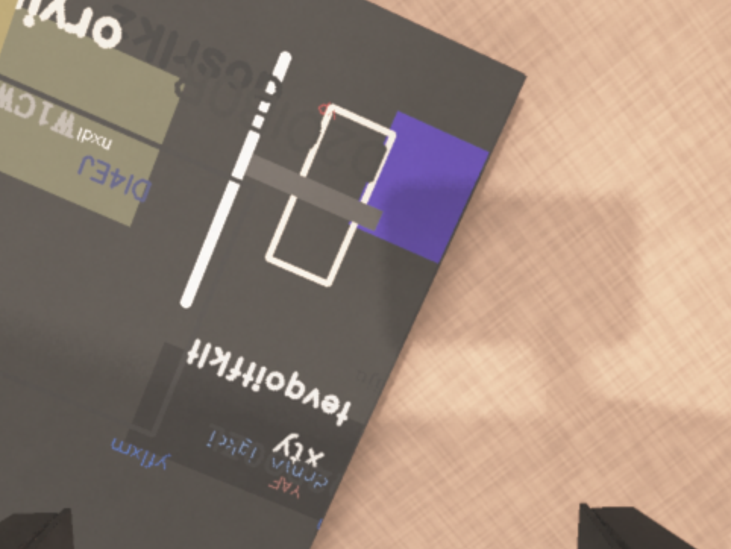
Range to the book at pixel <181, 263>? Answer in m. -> 0.158 m.
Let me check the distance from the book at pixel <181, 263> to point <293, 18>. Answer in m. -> 0.072 m.
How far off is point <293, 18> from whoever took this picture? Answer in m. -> 0.149 m.
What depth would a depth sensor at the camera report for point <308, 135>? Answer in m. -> 0.153 m.
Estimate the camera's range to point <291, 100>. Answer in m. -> 0.152 m.
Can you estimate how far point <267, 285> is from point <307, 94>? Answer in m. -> 0.053 m.
